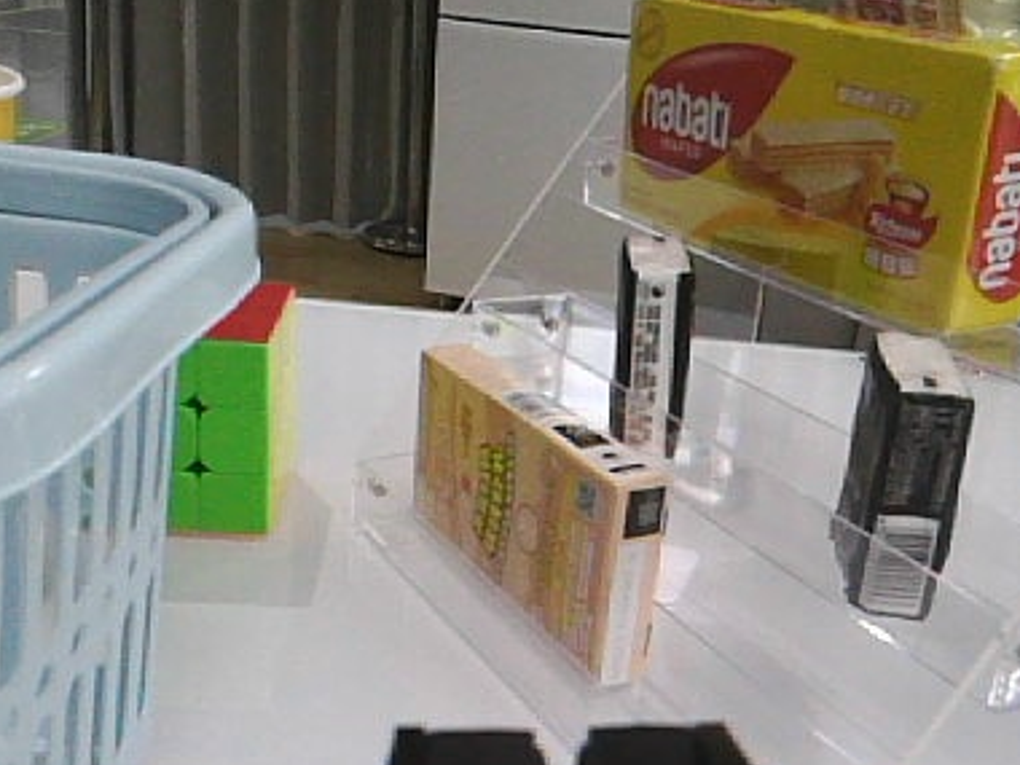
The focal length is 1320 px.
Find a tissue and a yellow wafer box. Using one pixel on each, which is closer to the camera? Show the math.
Tissue: pixel (903, 476), depth ≈ 38.4 cm
Yellow wafer box: pixel (857, 135), depth ≈ 45.3 cm
Compare the depths: 38.4 < 45.3
Closer to the camera: tissue
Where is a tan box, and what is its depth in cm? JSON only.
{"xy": [538, 511], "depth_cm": 49.6}
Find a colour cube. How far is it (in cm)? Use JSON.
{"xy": [237, 409], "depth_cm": 55.3}
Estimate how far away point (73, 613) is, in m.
0.31
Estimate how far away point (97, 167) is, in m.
0.39
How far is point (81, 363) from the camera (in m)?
0.24
